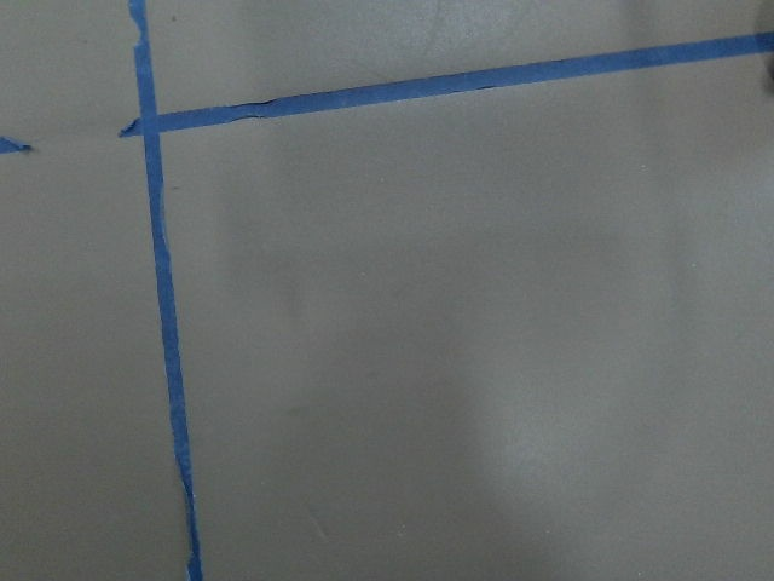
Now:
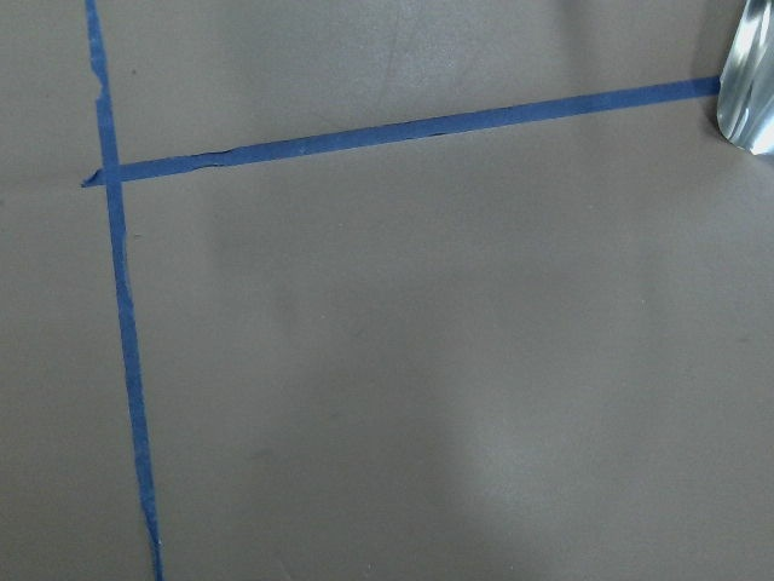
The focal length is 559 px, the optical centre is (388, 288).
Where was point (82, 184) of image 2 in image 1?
[120, 134]
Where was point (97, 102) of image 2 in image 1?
[135, 49]
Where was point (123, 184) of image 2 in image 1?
[161, 135]
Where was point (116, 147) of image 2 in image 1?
[154, 96]
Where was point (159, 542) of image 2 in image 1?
[193, 495]
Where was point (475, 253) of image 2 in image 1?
[521, 212]
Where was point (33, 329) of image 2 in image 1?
[70, 280]
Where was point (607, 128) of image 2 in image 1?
[664, 84]
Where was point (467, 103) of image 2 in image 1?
[517, 55]
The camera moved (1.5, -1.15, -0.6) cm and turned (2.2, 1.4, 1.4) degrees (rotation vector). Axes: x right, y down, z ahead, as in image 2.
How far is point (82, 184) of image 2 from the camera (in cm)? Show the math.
In image 1: (120, 134)
Lens distortion: small
With the camera's turn undone = (120, 134) rotated by (-2.2, -1.4, -1.4) degrees = (102, 162)
Parallax in y = 162 - 184 = -22 px
Pixels from centre = 162 - 288 = -126 px
Depth = (focal length × move down - pixels from centre × move ahead) / parallax = (559 × (-1.15) - (-126) × (-0.6)) / (-22) = (-642.85 - 75.6) / (-22) = -718.45 / (-22) = 32.7 cm
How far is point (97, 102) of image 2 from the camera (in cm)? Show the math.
In image 1: (135, 49)
Lens distortion: small
With the camera's turn undone = (135, 49) rotated by (-2.2, -1.4, -1.4) degrees = (117, 78)
Parallax in y = 78 - 102 = -24 px
Pixels from centre = 78 - 288 = -210 px
Depth = (focal length × move down - pixels from centre × move ahead) / parallax = (559 × (-1.15) - (-210) × (-0.6)) / (-24) = (-642.85 - 126) / (-24) = -768.85 / (-24) = 32.0 cm
